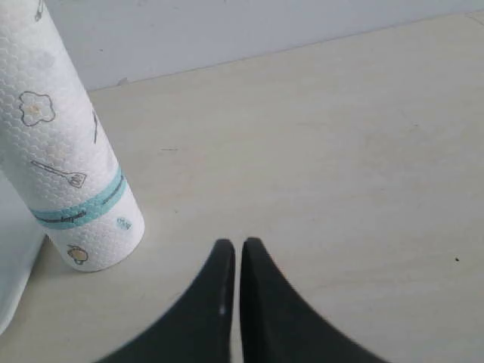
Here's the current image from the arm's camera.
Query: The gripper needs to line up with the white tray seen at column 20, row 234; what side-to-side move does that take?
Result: 22 cm to the left
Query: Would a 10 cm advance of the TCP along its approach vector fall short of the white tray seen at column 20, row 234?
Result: yes
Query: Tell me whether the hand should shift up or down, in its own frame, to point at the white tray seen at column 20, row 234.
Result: down
